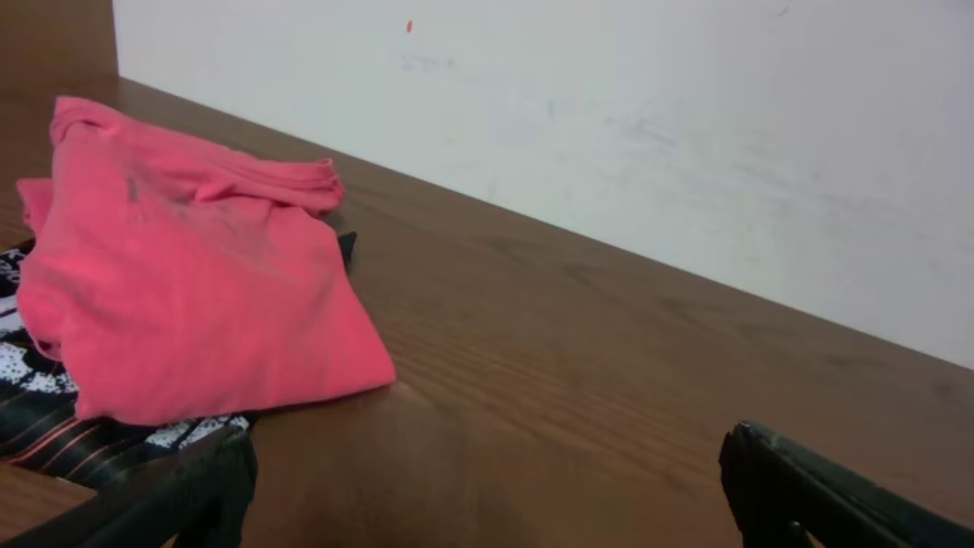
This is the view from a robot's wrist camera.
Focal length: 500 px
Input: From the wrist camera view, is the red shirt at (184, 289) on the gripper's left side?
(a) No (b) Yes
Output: b
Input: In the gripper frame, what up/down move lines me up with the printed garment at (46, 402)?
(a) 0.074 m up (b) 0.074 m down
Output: b
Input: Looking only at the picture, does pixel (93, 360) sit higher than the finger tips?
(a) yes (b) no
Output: a
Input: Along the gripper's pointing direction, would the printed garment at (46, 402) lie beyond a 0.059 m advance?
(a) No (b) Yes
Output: b
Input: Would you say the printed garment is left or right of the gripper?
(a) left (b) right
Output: a
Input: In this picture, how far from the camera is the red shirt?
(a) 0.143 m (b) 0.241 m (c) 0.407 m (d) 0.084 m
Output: b
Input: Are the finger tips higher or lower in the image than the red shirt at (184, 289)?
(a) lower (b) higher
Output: a
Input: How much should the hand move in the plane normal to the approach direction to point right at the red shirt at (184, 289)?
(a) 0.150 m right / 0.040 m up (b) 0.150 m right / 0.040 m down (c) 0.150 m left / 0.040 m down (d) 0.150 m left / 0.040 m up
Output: c
